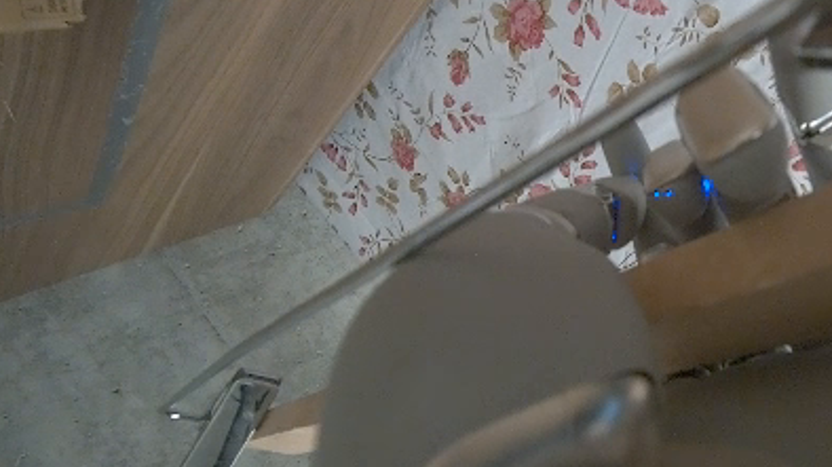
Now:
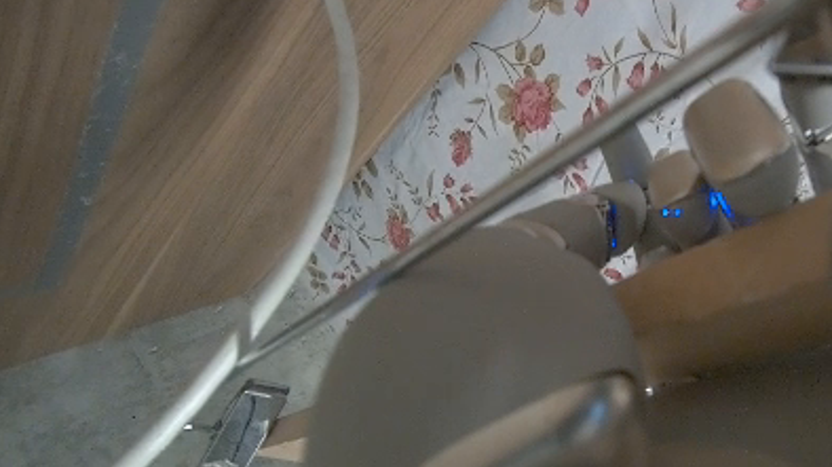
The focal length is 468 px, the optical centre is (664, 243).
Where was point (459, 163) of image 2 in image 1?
[458, 83]
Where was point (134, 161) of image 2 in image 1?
[166, 84]
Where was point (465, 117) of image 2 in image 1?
[461, 37]
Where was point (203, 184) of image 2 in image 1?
[225, 107]
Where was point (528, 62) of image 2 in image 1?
out of view
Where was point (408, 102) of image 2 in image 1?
[406, 23]
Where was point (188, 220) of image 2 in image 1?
[212, 142]
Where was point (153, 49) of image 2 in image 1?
out of view
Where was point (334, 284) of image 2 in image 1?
[345, 205]
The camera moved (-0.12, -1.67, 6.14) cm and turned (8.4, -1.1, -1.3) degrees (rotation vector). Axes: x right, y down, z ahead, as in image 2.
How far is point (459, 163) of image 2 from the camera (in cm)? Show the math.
Same point in image 1: (458, 83)
Lens distortion: small, but non-square pixels can throw off triangulation
Depth ≈ 57.9 cm
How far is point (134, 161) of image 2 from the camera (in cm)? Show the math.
Same point in image 1: (166, 84)
Lens distortion: small, but non-square pixels can throw off triangulation
Depth ≈ 40.2 cm
